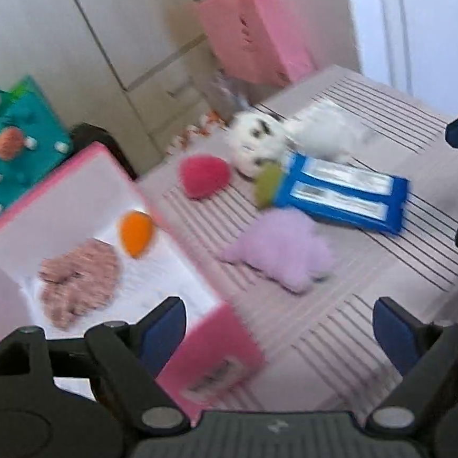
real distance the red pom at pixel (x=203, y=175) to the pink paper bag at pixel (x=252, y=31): 0.592 m.
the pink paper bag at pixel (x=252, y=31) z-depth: 0.894 m.
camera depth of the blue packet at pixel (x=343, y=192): 0.390 m.
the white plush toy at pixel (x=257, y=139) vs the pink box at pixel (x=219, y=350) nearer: The pink box.
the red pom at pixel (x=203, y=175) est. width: 0.062 m.
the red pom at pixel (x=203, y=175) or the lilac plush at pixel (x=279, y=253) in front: The lilac plush.
